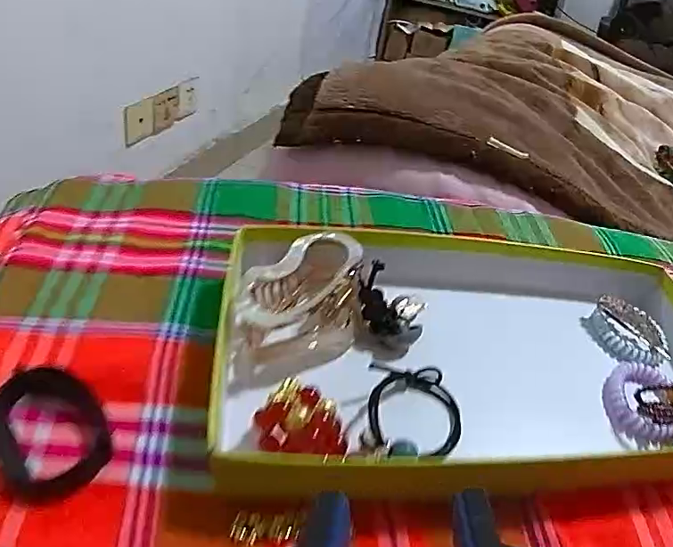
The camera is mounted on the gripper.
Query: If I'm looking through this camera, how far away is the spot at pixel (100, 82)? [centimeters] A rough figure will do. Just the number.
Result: 95
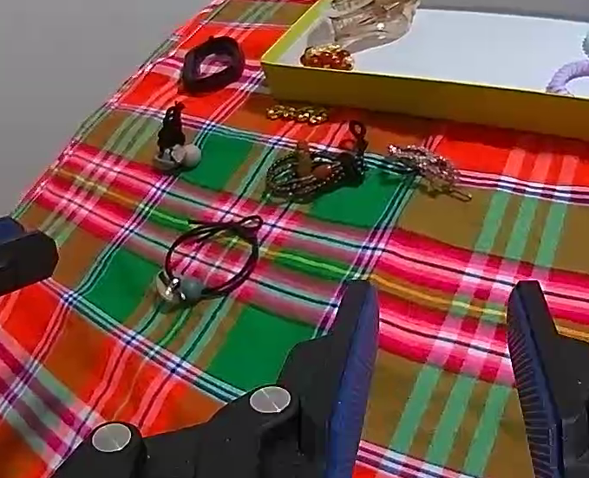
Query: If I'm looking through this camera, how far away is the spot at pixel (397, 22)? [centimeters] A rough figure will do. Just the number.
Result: 39
